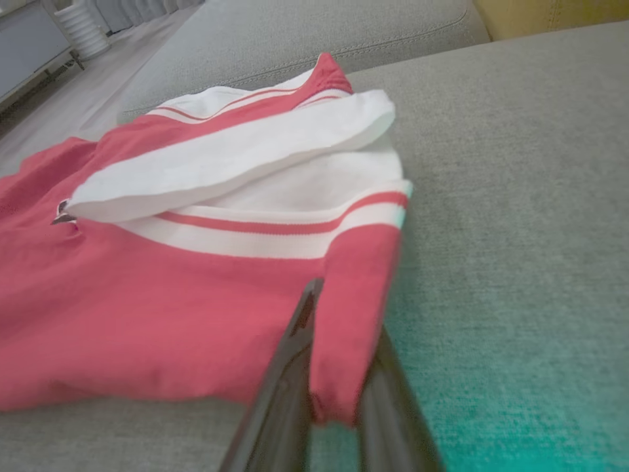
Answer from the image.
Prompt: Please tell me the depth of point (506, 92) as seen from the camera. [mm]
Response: 167mm.

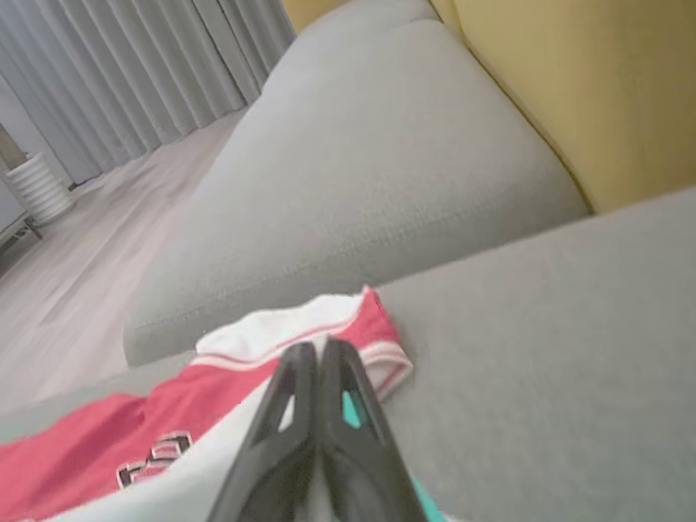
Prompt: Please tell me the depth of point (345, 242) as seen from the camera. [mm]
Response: 584mm.

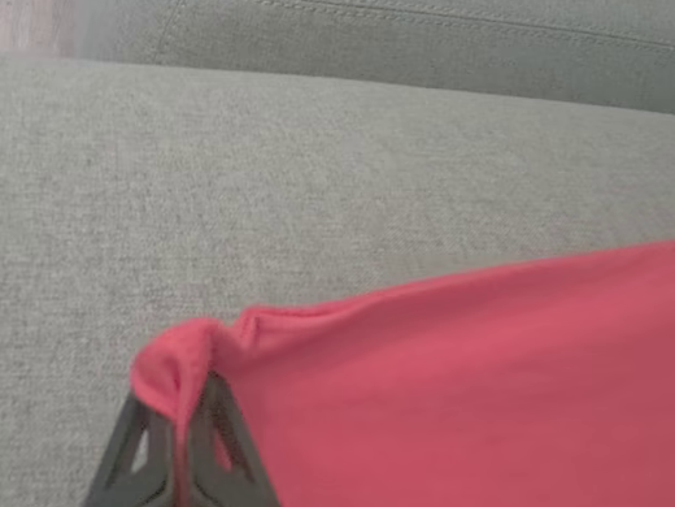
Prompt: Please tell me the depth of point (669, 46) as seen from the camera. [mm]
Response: 504mm.

